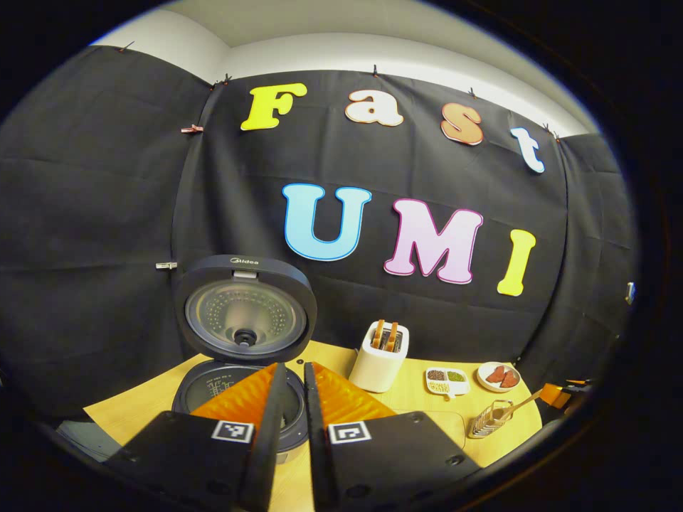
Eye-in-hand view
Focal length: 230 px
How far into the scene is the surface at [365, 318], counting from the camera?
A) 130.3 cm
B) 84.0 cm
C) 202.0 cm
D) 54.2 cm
B)
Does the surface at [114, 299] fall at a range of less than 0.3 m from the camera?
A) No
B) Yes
A)
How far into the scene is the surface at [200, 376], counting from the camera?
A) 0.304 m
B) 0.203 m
A)
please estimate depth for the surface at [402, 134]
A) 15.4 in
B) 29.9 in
B)
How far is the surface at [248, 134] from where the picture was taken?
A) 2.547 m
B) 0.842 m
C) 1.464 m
B)
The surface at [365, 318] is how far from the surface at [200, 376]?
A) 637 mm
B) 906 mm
A)
